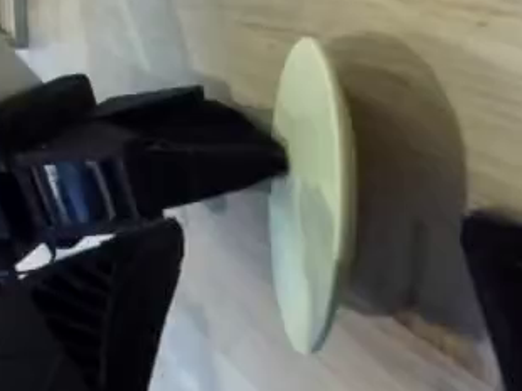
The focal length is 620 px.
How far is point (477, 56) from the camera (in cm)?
19.8
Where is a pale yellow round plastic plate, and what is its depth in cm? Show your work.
Location: (314, 194)
Edges: (312, 39), (312, 351)
Span in the image = 351 − 39 = 312 px
True span ≈ 10.3 cm
Depth = focal length × true span ÷ span in the image = 620 × 10.3 ÷ 312 = 20.5 cm
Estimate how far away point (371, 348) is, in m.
0.26
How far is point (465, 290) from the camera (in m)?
0.21
